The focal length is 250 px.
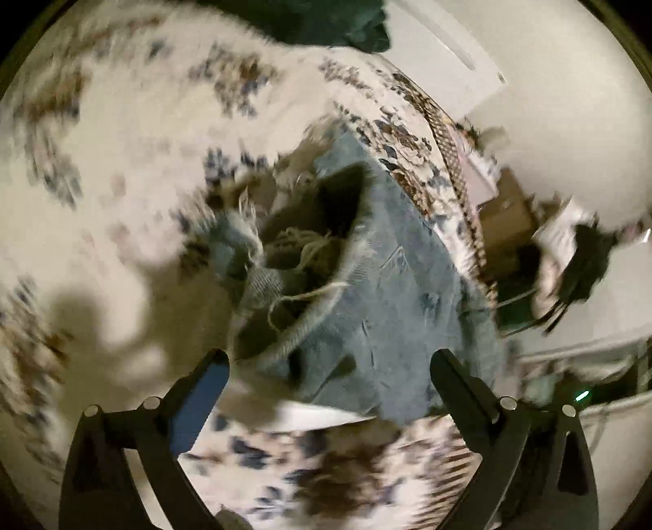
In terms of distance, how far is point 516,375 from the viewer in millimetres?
1928

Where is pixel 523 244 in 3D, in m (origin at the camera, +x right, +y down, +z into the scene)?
(1.557, -0.250, 1.529)

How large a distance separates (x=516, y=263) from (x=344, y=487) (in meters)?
1.967

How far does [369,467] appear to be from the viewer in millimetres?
291

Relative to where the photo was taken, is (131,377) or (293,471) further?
(293,471)

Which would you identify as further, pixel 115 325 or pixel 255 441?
pixel 255 441

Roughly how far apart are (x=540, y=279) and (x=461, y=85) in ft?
4.166

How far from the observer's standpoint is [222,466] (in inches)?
8.01

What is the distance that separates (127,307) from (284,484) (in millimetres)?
276

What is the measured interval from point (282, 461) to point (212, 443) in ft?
0.297

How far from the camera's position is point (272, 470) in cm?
23.2

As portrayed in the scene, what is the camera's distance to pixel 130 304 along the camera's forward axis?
0.188 meters

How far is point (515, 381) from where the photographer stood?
6.319 ft

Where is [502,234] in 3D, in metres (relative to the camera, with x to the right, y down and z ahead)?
(1.357, -0.323, 1.576)

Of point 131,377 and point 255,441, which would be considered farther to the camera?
point 255,441

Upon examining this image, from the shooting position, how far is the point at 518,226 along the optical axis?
144.3 cm

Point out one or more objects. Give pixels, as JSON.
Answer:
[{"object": "blue denim pants", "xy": [375, 309]}]

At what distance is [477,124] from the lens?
1.262 meters
